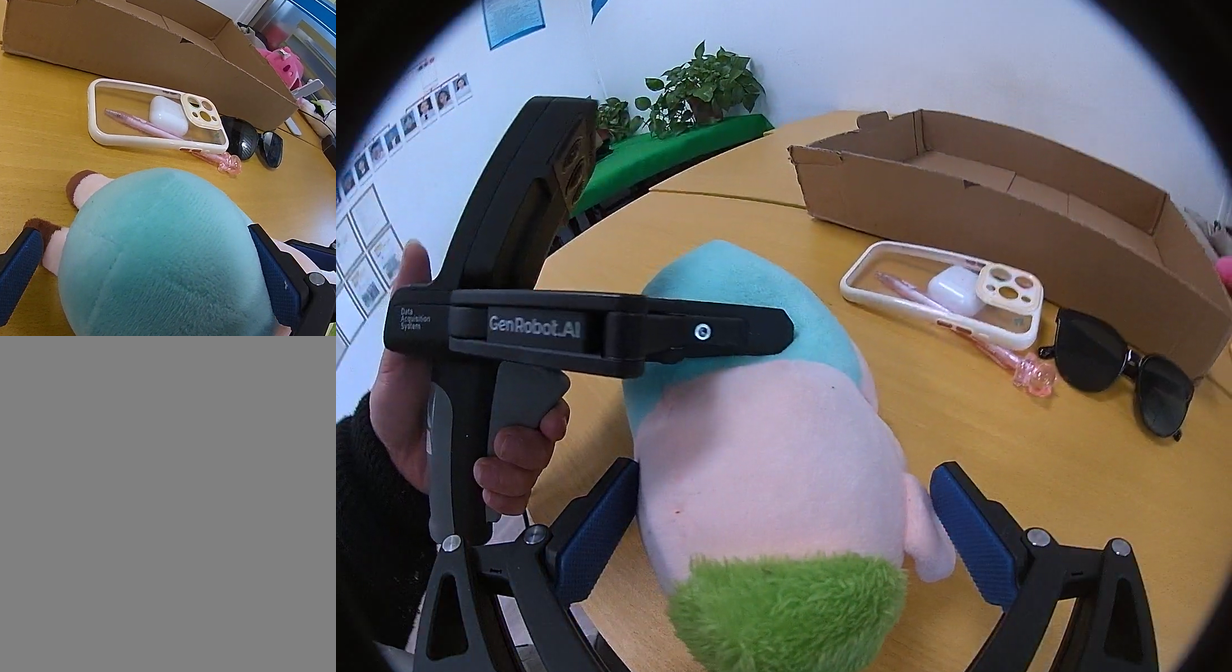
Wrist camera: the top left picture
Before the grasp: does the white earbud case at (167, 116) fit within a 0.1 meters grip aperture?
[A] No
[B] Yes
[B]

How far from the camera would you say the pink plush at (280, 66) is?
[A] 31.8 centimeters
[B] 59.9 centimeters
[B]

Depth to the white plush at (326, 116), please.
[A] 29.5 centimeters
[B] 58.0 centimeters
[B]

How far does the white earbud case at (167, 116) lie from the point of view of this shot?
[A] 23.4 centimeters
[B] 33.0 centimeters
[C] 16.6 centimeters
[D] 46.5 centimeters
[A]

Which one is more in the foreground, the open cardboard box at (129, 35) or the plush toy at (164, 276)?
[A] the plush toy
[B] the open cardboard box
[A]

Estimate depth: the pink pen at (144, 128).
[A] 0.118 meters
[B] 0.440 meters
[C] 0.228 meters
[C]

